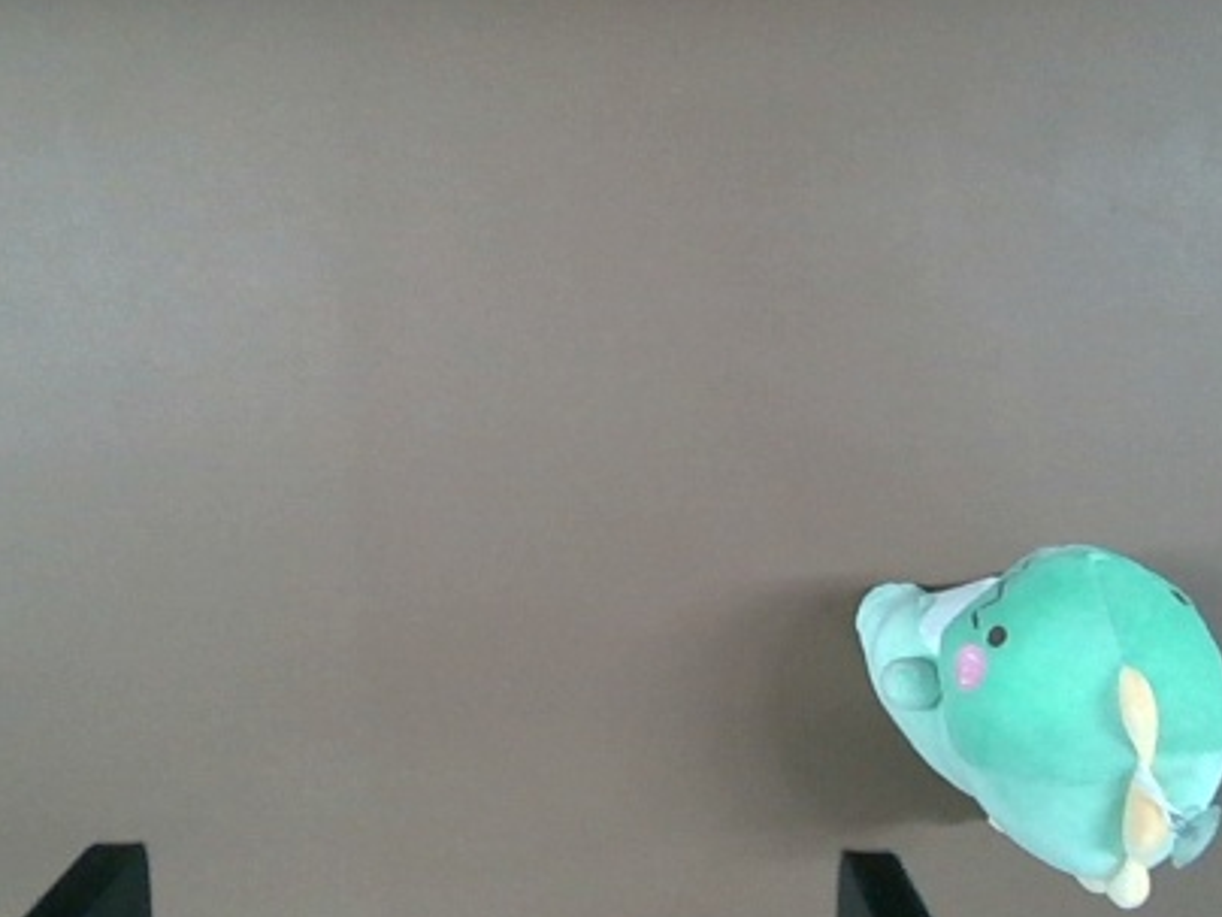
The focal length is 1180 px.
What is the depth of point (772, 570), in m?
0.590
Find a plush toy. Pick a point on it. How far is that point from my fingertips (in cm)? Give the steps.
Where the fingertips would meet: pixel (505, 879), depth ≈ 16.4 cm
Plush toy: pixel (1063, 688), depth ≈ 41.7 cm
Forward = object depth - fingertip depth = 41.7 - 16.4 = 25.3 cm
Right of the fingertips ≈ 18.3 cm
Down from the fingertips ≈ 2.5 cm
Distance = √(forward² + right² + down²) = √(25.3² + 18.3² + 2.5²) = 31.3 cm
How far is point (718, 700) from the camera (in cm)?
59.5
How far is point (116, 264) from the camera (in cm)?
58.8
